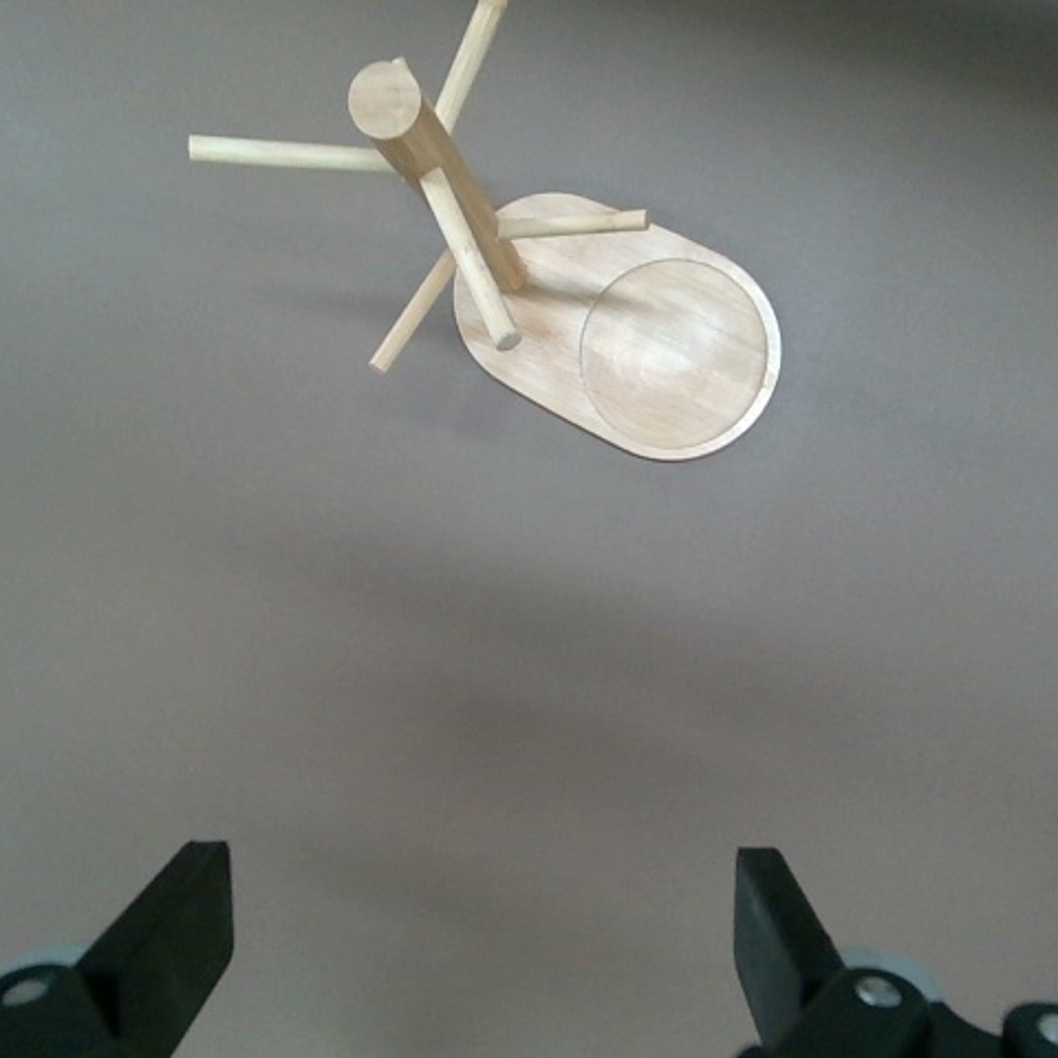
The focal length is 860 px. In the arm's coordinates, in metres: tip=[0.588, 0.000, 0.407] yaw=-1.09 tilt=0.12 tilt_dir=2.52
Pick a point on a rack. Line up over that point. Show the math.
Rack: at (556, 289)
Spot straight below the gripper: (592, 542)
Offset right in the picture ≈ -0.022 m
Offset up in the picture ≈ 0.166 m
Picture right, in the arm's axes = (cos(yaw), sin(yaw)) = (cos(-1.09), sin(-1.09)) = (0.462, -0.887)
Picture up, in the arm's axes = (-sin(yaw), cos(yaw)) = (0.887, 0.462)
Move = offset right × picture right + offset up × picture up = -0.022 × (0.462, -0.887) + 0.166 × (0.887, 0.462) = (0.137, 0.096) m
Goal = tip + move = (0.588, 0.000) + (0.137, 0.096) = (0.725, 0.096) m
Length of the move = √(0.137² + 0.096²) = 0.167 m
Lined up before the move (within 0.02 m)? 0.167 ≥ 0.02, so no
